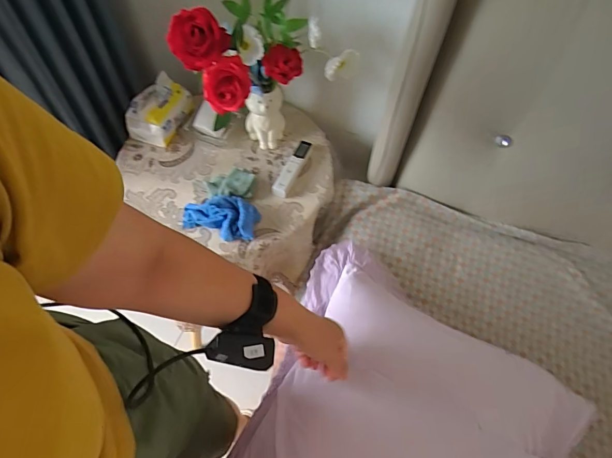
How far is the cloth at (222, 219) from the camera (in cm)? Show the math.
Edge pixels: (184, 206), (255, 228)
Physical size ≈ 14.6 cm
Size in the image = √((255 - 184)² + (228 - 206)²) = 74 px
Focal length ≈ 380 px
Depth = focal length · physical size / size in the image = 380 · 14.6 / 74 = 75.0 cm
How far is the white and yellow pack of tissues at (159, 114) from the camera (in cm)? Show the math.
Edge pixels: (177, 82), (136, 140)
Physical size ≈ 16.0 cm
Size in the image = √((177 - 136)² + (140 - 82)²) = 71 px
Depth = focal length · physical size / size in the image = 380 · 16.0 / 71 = 85.6 cm
